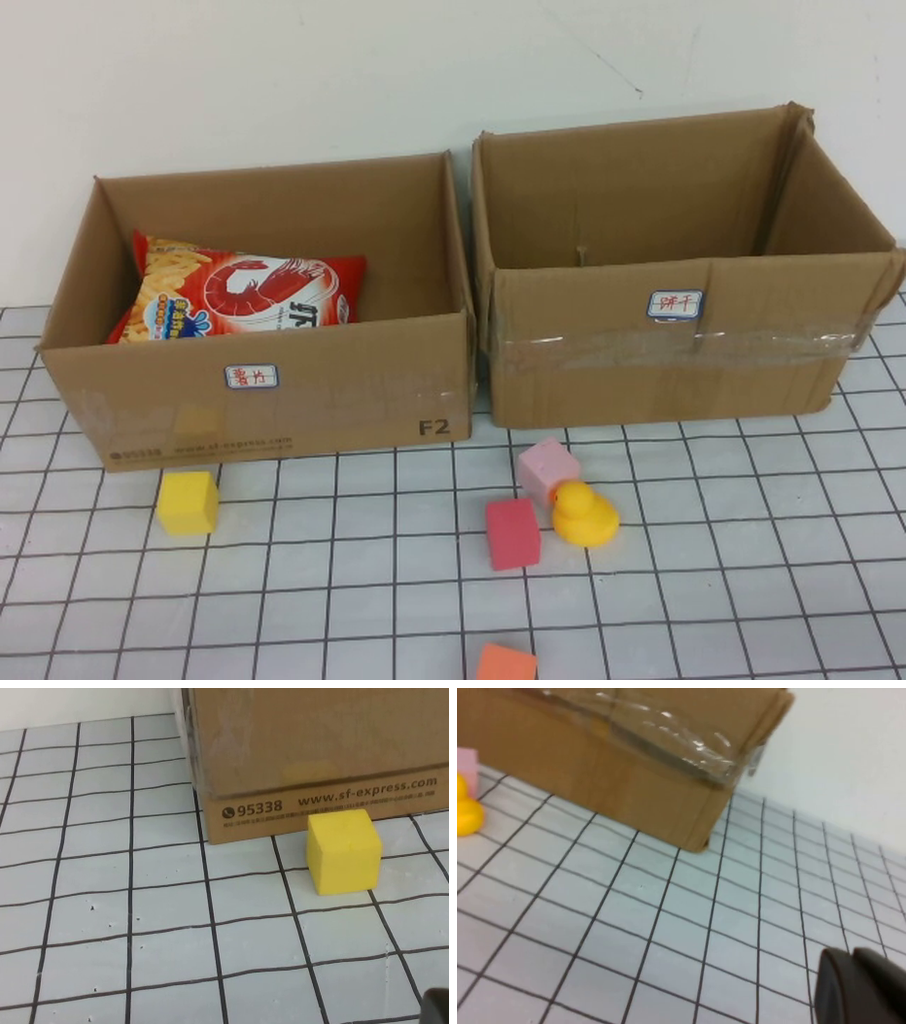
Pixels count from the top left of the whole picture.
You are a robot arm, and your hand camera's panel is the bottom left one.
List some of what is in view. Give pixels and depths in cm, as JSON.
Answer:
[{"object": "yellow cube", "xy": [343, 849], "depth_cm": 34.6}]

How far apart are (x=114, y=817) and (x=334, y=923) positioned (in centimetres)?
19.9

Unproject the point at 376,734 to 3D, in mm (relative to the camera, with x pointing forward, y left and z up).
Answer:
(375, -96, 77)

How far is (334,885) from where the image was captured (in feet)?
1.196

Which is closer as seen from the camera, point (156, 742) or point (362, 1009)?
point (362, 1009)

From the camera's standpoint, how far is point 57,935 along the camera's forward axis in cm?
36.0

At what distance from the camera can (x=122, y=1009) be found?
1.022 feet

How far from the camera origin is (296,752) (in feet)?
1.228

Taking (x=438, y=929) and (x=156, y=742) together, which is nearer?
(x=438, y=929)

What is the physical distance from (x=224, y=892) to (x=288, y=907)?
0.141ft

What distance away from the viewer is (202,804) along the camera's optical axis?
396mm

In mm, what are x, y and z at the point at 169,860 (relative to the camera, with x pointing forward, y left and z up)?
(411, 38, -3)

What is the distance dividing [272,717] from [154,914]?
140mm

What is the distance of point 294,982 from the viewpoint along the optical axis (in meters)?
0.317

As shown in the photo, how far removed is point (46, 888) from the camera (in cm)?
39.7

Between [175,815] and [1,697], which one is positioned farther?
[1,697]

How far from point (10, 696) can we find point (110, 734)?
3.88 inches

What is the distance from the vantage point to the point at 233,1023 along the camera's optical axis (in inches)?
11.76
